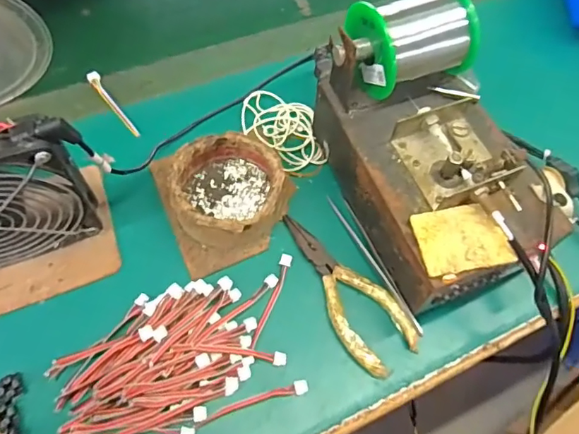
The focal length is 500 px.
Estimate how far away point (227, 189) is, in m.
0.36
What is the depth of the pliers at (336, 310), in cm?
36.4
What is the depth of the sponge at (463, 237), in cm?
31.7
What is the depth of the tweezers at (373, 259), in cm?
37.4
